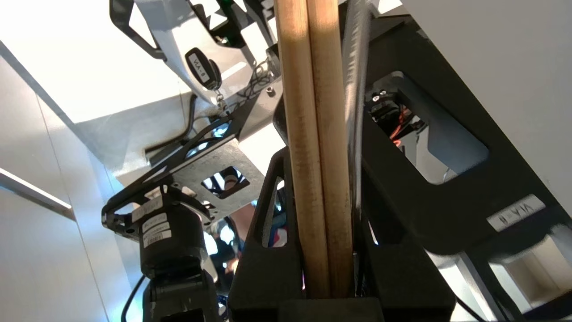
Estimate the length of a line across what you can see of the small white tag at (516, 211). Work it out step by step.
True span ≈ 4.0 cm
Edges: (491, 225), (539, 200)
Apparent span = √((539 - 491)² + (225 - 200)²) = 54 px
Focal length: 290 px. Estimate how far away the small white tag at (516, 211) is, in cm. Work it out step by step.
Distance from the camera = focal length · true span / apparent span = 290 · 4.0 / 54 = 21.5 cm
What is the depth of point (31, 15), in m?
0.64
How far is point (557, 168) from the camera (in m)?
0.14
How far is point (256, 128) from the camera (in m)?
0.36
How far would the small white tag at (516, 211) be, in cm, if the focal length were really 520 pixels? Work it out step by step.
Distance from the camera = focal length · true span / apparent span = 520 · 4.0 / 54 = 38.5 cm
